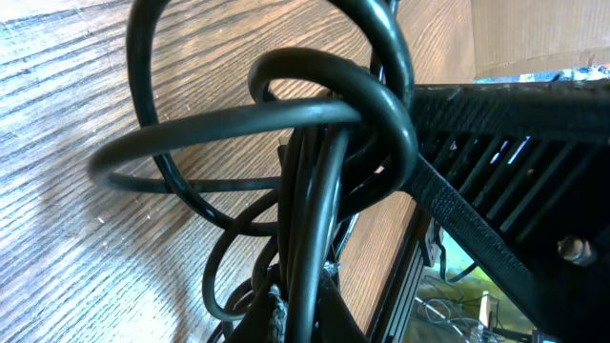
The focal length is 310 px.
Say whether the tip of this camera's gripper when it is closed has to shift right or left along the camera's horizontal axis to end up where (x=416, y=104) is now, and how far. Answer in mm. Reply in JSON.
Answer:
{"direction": "right", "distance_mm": 31}

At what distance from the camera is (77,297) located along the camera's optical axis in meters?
0.120

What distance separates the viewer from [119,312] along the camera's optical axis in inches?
5.22

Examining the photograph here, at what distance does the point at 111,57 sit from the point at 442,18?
573mm

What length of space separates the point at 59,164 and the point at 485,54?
95.6 cm

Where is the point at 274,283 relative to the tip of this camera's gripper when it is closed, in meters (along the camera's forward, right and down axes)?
(-0.016, -0.007, -0.005)

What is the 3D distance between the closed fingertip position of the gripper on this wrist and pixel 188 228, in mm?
87

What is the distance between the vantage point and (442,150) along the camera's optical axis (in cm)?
8.5

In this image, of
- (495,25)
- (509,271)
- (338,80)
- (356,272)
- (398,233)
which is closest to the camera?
(338,80)

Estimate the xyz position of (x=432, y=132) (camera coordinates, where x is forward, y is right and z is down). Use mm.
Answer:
(84, 35, -11)

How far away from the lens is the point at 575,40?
716 millimetres

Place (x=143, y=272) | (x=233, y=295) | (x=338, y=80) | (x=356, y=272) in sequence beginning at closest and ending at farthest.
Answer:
(x=338, y=80) < (x=143, y=272) < (x=233, y=295) < (x=356, y=272)

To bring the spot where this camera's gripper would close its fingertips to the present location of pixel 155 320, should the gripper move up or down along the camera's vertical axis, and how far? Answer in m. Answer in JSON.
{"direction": "down", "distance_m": 0.037}

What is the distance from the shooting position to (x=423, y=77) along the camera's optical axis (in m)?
0.465

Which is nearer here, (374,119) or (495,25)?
(374,119)

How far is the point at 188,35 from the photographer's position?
0.153 meters

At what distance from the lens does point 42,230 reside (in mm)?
110

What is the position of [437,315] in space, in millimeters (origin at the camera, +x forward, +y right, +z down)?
(1455, 625, 680)

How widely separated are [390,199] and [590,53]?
0.727 meters

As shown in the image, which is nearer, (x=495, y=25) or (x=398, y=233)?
(x=398, y=233)

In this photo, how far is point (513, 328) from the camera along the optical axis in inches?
56.41

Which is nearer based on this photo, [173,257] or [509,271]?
[509,271]

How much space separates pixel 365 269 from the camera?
0.332 metres

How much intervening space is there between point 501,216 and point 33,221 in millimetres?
153

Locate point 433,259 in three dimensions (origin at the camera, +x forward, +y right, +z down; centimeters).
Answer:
(44.5, 18.4, 12.6)

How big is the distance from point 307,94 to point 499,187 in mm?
172

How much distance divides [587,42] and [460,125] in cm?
92.0
